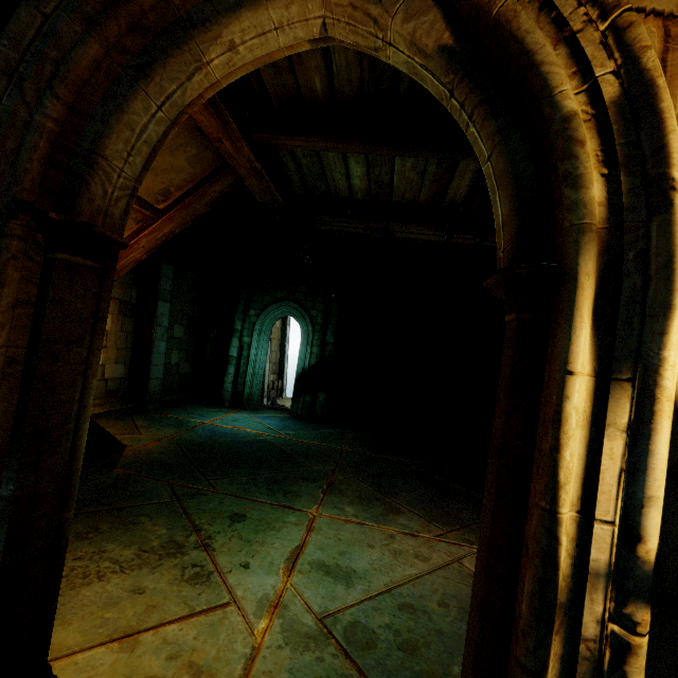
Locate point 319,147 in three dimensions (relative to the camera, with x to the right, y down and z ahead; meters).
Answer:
(-0.20, -1.96, 3.48)

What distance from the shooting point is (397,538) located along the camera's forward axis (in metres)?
5.24

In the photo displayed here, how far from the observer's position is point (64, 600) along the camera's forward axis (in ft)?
10.6

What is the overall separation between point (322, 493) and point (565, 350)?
20.4 feet

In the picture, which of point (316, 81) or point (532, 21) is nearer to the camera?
point (532, 21)

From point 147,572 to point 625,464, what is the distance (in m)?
4.59

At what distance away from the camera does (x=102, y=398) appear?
373 inches

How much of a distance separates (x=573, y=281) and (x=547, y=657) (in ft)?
3.97

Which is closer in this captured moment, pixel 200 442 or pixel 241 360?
pixel 200 442

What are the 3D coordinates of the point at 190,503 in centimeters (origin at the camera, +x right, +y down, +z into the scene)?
(-235, 261, 536)

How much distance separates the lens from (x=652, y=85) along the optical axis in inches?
41.6

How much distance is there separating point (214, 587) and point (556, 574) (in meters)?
3.83

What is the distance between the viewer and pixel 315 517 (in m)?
5.51

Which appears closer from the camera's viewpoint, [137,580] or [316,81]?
[316,81]

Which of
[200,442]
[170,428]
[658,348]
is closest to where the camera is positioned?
[658,348]

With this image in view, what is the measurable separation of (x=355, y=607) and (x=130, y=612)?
87.5 inches

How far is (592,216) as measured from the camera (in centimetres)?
113

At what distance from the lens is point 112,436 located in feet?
22.7

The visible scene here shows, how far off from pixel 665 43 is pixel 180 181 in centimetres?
395

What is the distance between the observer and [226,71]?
5.75 ft

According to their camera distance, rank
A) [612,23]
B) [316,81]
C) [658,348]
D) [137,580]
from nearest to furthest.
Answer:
[658,348] → [612,23] → [316,81] → [137,580]

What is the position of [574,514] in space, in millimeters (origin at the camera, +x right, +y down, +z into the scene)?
(775, 576, 1114)

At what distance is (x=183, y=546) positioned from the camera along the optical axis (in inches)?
169
